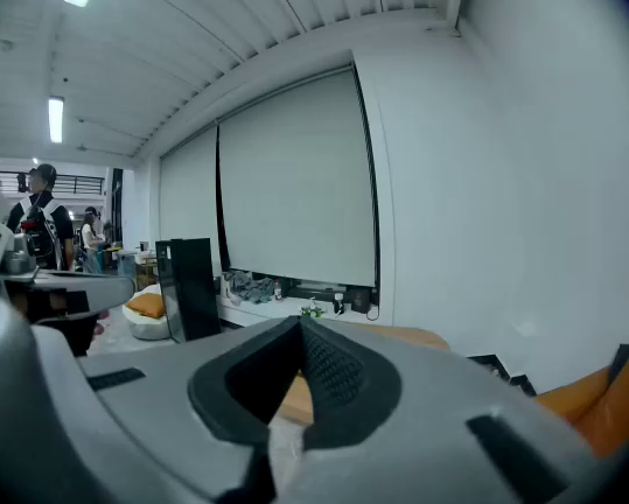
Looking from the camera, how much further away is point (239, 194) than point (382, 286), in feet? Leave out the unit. 1.9
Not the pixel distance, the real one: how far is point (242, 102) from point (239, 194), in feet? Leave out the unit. 3.7
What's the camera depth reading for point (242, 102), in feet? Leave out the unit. 4.9
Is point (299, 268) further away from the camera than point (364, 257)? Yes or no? yes
